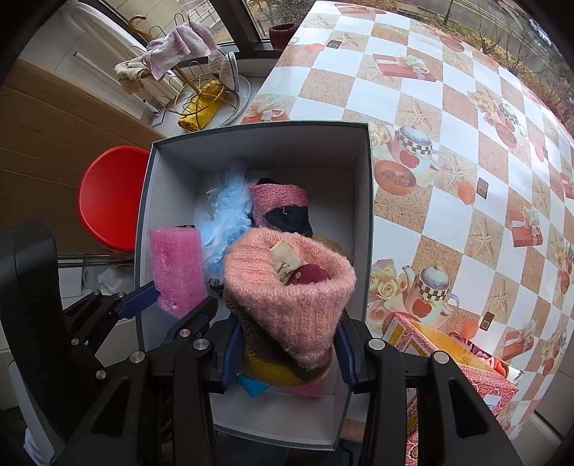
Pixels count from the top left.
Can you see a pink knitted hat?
Yes.
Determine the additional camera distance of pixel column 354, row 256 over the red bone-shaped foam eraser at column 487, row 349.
I can't answer that: there isn't a red bone-shaped foam eraser in the photo.
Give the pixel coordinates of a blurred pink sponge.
column 176, row 265
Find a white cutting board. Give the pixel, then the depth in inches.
I can't see the white cutting board here.
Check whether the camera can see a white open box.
Yes.
